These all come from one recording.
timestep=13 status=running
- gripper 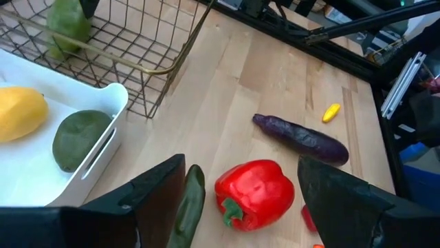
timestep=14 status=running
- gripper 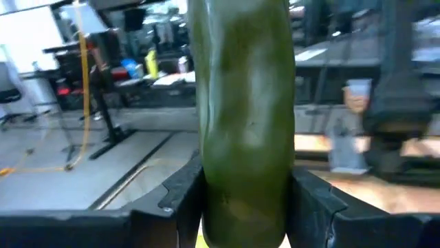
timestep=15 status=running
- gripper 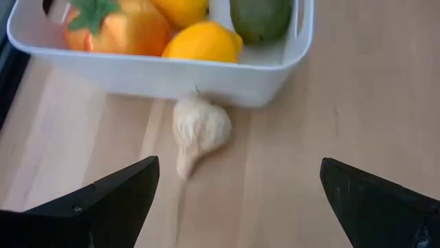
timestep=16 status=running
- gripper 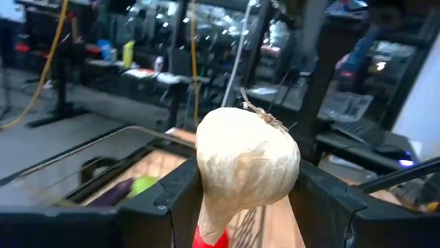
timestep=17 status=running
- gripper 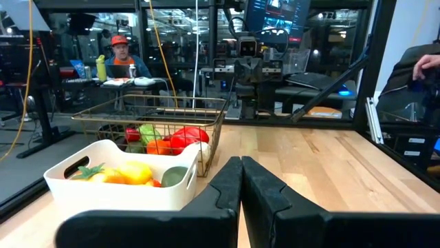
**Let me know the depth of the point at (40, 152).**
About 93.2in.

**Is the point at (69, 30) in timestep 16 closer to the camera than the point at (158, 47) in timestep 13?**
No.

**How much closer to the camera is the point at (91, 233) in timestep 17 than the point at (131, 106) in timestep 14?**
145.8in.

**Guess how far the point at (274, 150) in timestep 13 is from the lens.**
About 13.9in.

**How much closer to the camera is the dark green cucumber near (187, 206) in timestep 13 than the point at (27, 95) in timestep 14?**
132.3in.

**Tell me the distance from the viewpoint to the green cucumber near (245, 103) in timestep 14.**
About 2.9in.

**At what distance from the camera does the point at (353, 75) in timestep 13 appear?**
About 22.0in.

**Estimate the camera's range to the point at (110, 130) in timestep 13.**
About 8.1in.

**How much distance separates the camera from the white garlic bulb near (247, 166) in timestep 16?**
About 3.2in.

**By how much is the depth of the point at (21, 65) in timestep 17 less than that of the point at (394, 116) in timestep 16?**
44.8in.

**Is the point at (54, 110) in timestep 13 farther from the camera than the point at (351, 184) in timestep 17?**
No.

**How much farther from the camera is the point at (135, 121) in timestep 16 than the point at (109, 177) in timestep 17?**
98.9in.

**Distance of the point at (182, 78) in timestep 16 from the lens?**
About 82.5in.

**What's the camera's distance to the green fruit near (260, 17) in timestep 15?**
About 6.9in.

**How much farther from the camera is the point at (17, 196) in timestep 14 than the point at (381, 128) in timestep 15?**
67.6in.

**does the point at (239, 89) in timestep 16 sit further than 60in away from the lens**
No.

